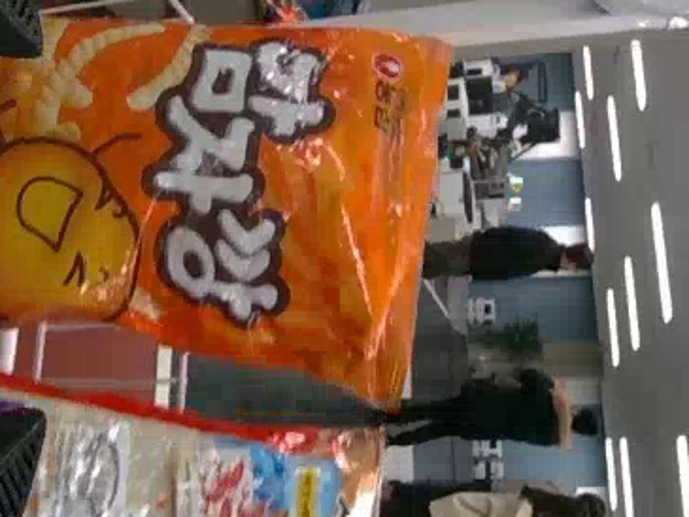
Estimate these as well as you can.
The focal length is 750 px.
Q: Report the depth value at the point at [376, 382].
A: Somewhere near 0.29 m.
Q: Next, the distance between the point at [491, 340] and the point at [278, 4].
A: Somewhere around 5.43 m.
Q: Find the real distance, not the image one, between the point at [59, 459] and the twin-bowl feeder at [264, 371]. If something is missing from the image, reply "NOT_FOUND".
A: NOT_FOUND
